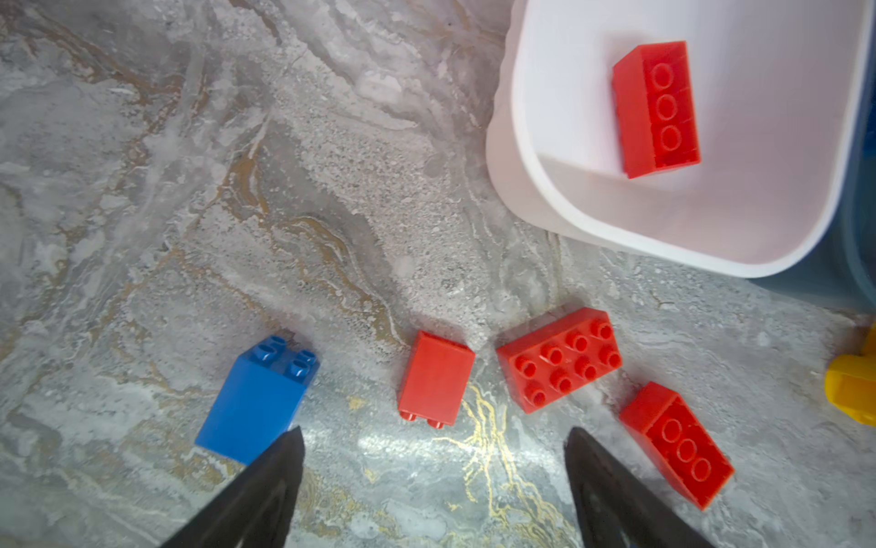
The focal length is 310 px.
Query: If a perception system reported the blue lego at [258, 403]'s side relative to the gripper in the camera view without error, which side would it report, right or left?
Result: Left
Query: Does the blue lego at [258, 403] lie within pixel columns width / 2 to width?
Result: No
